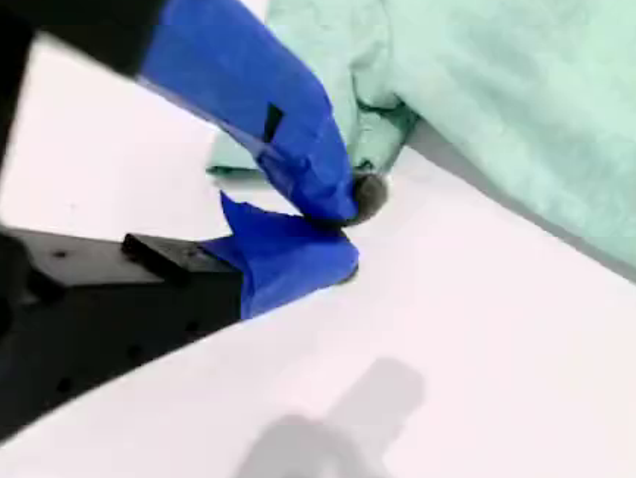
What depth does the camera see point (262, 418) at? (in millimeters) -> The depth is 161 millimeters.
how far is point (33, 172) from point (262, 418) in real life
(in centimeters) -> Approximately 17.5 centimeters.
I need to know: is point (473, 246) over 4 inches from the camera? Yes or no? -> yes
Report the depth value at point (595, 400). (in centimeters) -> Roughly 12.4 centimeters.
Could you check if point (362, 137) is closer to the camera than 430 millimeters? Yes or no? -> yes
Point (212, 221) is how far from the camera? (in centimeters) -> Looks like 20.1 centimeters.
